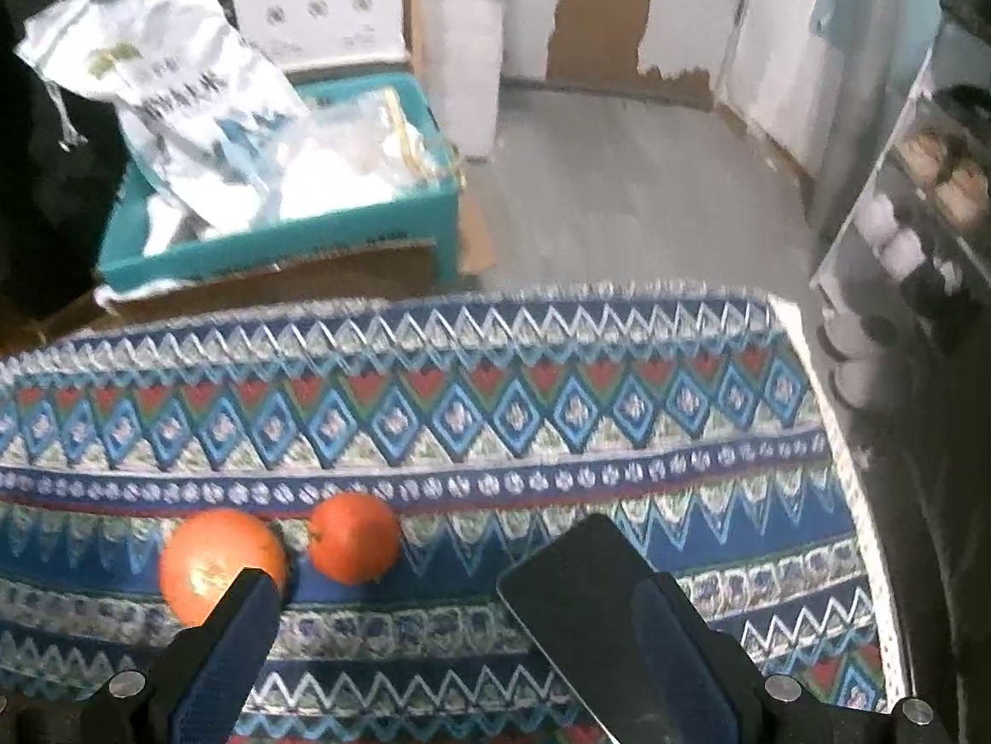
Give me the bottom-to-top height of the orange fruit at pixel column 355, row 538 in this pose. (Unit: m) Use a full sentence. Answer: In this pose, the height of the orange fruit at pixel column 355, row 538 is 0.036 meters.
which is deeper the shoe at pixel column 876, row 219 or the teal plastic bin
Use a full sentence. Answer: Of the shoe at pixel column 876, row 219 and the teal plastic bin, the more remote from the camera is the shoe.
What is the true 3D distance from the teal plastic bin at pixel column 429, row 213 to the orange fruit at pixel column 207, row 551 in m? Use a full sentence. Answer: The teal plastic bin at pixel column 429, row 213 and the orange fruit at pixel column 207, row 551 are 0.357 meters apart.
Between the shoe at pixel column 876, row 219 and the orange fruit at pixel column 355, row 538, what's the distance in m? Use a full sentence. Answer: The estimated distance from the orange fruit at pixel column 355, row 538 to the shoe at pixel column 876, row 219 is 1.031 meters.
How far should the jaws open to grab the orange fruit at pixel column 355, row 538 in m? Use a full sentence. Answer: The orange fruit at pixel column 355, row 538 is roughly 0.045 meters across.
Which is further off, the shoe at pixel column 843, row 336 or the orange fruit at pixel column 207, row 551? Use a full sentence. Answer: Between the shoe at pixel column 843, row 336 and the orange fruit at pixel column 207, row 551, the object deeper in the scene is the shoe.
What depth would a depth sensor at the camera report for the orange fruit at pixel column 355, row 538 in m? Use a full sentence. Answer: The range from the camera to the orange fruit at pixel column 355, row 538 is 0.241 meters.
